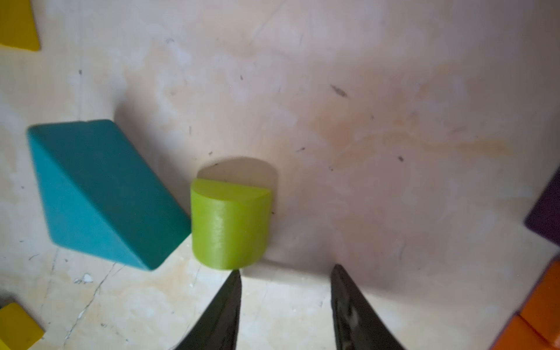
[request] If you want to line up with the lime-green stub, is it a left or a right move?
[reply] left
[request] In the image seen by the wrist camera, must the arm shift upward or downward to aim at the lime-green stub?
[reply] up
